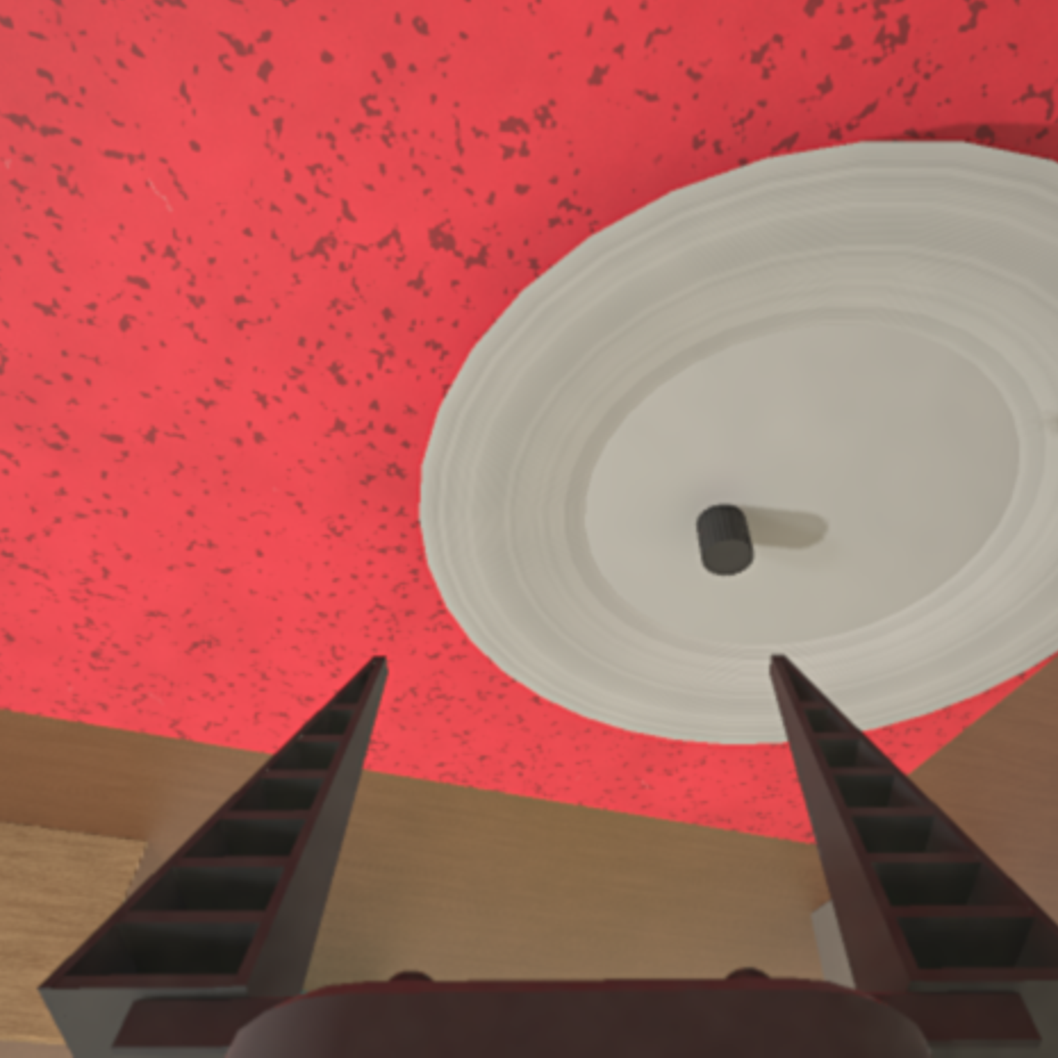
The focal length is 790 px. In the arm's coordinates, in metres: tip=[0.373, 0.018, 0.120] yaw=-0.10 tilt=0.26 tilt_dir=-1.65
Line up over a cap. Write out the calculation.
Cap: pixel (724, 540)
Going straight down, the gripper lands at: (577, 376)
Error right in the picture: about 0.049 m
Error up in the picture: about -0.056 m
Picture right, in the arm's axes = (cos(yaw), sin(yaw)) = (cos(-0.10), sin(-0.10)) = (0.995, -0.100)
Picture up, in the arm's axes = (-sin(yaw), cos(yaw)) = (0.100, 0.995)
Move = error right * picture right + error up * picture up = 0.049 * (0.995, -0.100) + (-0.056) * (0.100, 0.995) = (0.043, -0.061) m
New position = tip + move = (0.373, 0.018) + (0.043, -0.061) = (0.416, -0.043) m
Length of the move = sqrt(0.043^2 + (-0.061)^2) = 0.075 m
Lined up before the move (within 0.02 m)? 0.075 >= 0.02, so no
